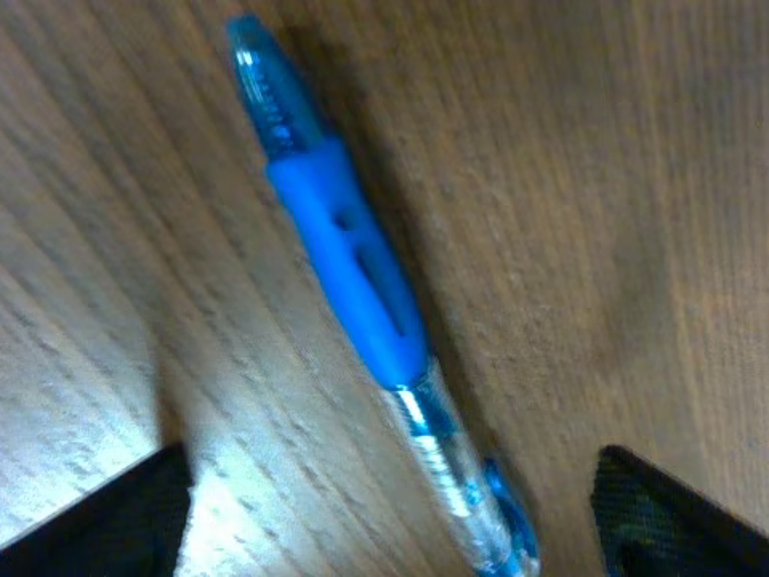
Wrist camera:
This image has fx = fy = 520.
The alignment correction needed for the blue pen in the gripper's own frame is 0.2 inches left and 1.6 inches up.
